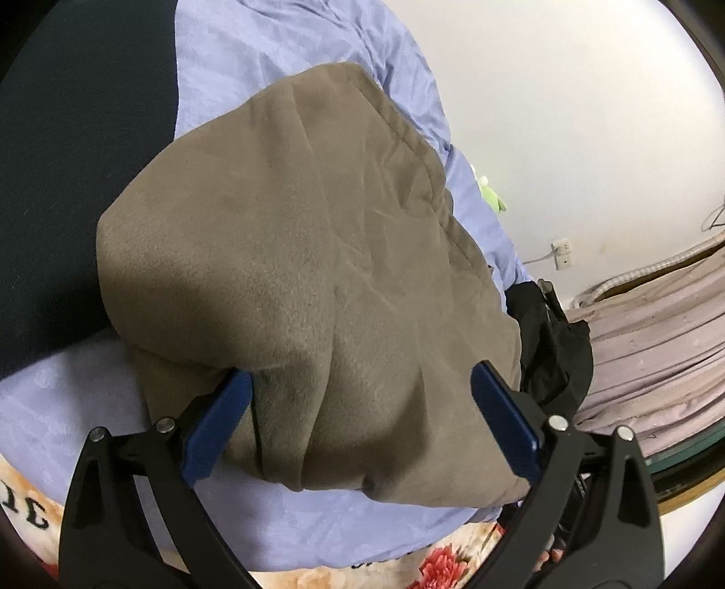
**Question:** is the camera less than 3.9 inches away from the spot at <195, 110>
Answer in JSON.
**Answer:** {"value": false}

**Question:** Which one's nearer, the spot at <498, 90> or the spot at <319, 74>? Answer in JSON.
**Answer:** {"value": "spot at <319, 74>"}

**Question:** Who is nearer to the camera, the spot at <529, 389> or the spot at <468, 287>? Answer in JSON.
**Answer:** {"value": "spot at <468, 287>"}

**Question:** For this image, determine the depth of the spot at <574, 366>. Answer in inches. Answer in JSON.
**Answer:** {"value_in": 22.0}

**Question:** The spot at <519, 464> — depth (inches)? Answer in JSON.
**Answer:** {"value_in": 2.4}

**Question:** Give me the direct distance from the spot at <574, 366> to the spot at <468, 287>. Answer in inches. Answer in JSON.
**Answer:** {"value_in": 20.5}

